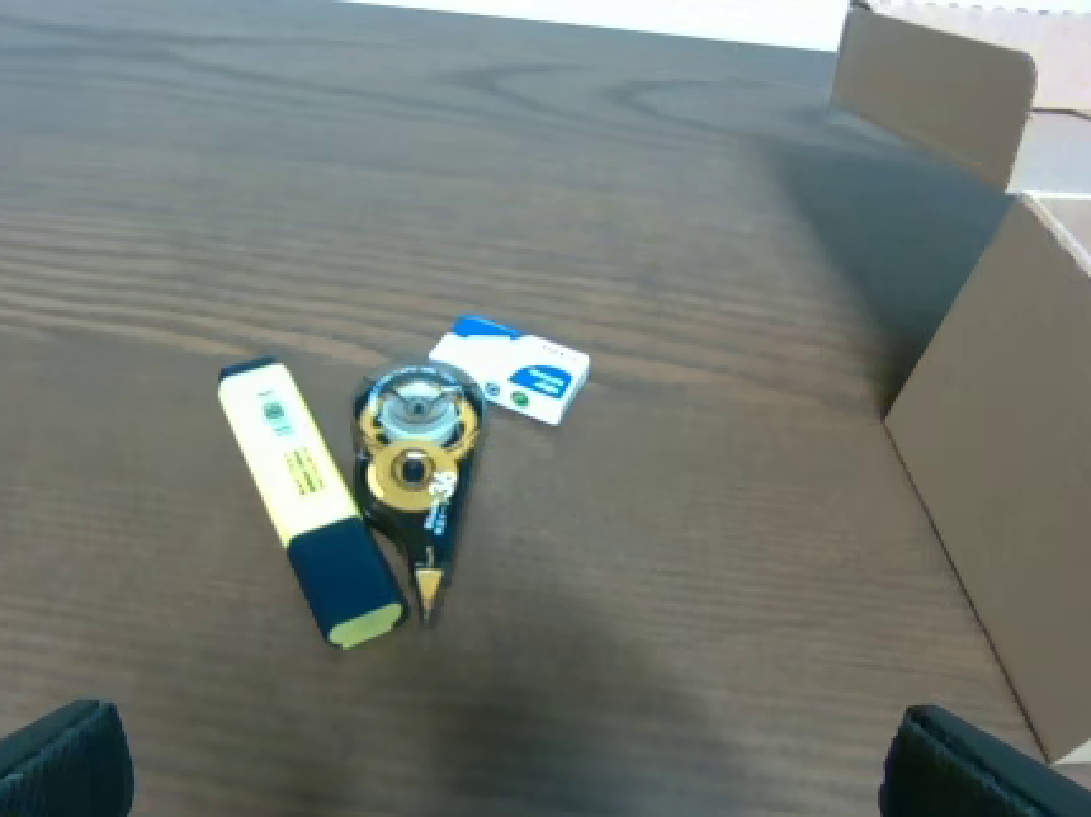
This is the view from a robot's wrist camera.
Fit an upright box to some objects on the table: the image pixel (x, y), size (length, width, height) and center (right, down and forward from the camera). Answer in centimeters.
white and blue eraser: [526, 374], [5.4, 2.9, 1.6], [-1.3, -1.3, 30.9] cm

